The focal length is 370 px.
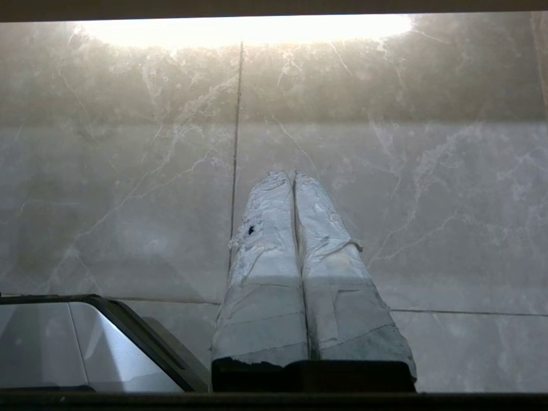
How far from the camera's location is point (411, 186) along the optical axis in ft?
2.129

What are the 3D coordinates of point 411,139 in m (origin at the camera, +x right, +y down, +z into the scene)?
(0.241, -0.116, 0.668)

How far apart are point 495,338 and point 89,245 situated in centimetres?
69.1

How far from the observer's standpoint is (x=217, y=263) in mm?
627

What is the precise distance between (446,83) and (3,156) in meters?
0.843

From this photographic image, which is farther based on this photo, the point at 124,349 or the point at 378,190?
the point at 378,190

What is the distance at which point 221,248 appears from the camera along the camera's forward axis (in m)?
0.633

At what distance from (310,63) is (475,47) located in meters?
0.308

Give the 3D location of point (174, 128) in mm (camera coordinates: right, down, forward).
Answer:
(-187, -142, 687)

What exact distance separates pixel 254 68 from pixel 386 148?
288 mm

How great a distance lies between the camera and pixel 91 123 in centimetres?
69.8

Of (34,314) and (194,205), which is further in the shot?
(194,205)

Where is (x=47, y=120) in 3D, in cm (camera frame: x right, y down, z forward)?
(-44.1, -16.6, 70.4)

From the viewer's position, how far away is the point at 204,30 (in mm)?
732

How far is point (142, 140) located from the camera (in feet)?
2.245

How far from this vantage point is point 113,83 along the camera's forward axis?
0.716m

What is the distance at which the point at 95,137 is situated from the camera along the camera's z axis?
27.18 inches

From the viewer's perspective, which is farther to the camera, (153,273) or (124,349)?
(153,273)

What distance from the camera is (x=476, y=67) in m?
0.696

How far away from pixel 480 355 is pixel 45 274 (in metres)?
0.734

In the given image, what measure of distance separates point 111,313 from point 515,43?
813 mm
